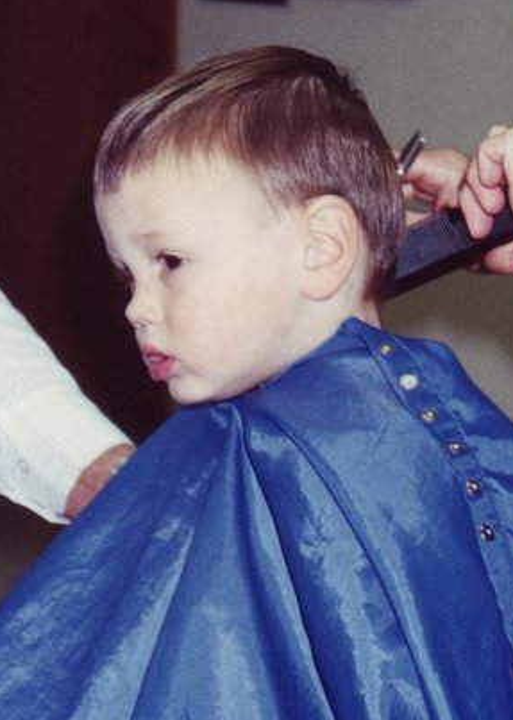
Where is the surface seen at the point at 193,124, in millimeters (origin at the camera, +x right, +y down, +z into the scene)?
(-45, -169, 1268)

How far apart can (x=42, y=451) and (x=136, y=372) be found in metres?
3.60

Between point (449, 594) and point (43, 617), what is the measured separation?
1.00 feet

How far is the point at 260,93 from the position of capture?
129 centimetres

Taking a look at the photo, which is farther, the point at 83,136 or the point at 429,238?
the point at 83,136

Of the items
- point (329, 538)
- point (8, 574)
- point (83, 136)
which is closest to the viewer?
point (329, 538)

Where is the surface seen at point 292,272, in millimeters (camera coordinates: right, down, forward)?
(26, -64, 1294)

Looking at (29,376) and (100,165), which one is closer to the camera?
(100,165)

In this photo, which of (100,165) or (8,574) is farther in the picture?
(8,574)

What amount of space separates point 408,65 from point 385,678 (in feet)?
11.6

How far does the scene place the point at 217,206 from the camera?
4.14ft

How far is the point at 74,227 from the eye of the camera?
506 cm

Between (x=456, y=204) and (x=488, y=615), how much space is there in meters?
0.37

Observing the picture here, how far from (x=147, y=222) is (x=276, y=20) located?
3.61m

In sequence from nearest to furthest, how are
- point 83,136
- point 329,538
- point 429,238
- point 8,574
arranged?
point 329,538
point 429,238
point 8,574
point 83,136

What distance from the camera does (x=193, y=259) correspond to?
1264 millimetres

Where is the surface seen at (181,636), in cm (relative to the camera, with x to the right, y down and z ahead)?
(-5, 19, 118)

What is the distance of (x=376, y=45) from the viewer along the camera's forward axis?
459 cm

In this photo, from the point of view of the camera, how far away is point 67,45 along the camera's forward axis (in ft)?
16.0

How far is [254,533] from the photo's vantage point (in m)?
1.22

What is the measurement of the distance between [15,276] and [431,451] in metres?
3.88

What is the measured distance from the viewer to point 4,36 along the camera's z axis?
4.79 m

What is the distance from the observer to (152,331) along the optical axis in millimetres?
1286
